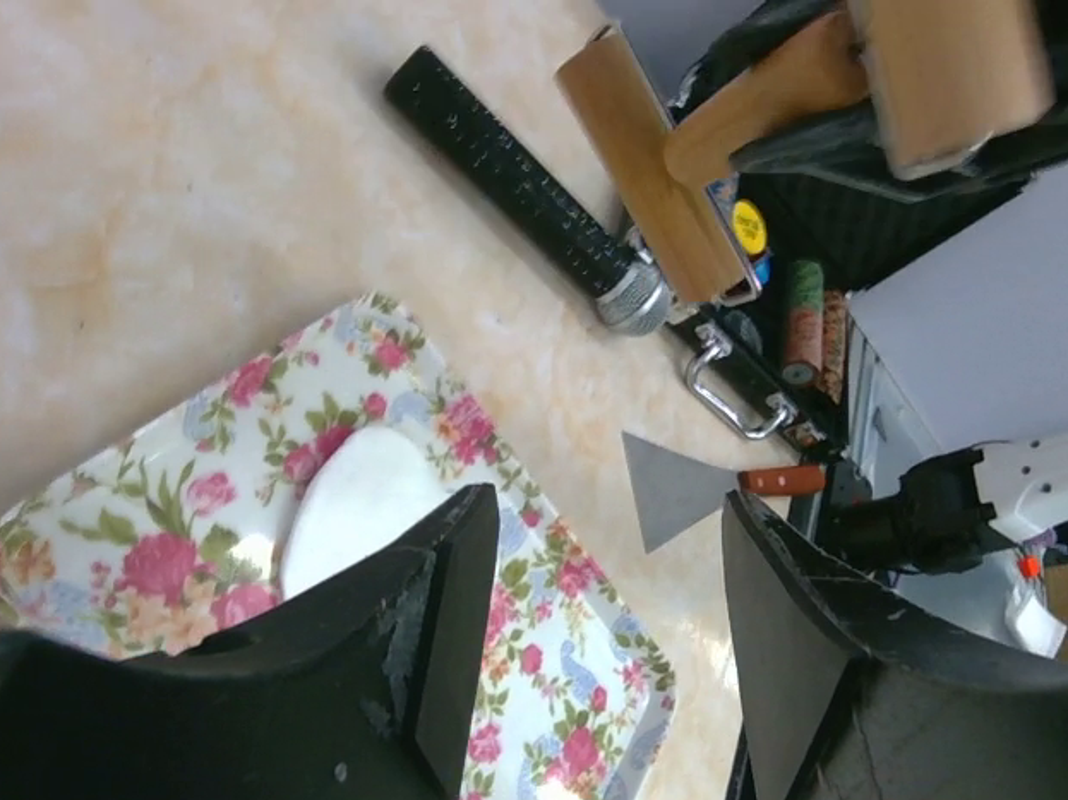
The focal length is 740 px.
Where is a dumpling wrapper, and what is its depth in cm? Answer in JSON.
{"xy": [376, 489], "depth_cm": 34.7}
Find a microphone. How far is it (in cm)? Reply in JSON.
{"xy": [624, 283], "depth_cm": 50.0}
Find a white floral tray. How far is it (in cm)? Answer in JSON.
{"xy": [129, 561], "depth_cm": 27.4}
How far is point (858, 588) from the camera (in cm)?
9.3
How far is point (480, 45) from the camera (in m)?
0.532
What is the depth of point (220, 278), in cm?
33.6
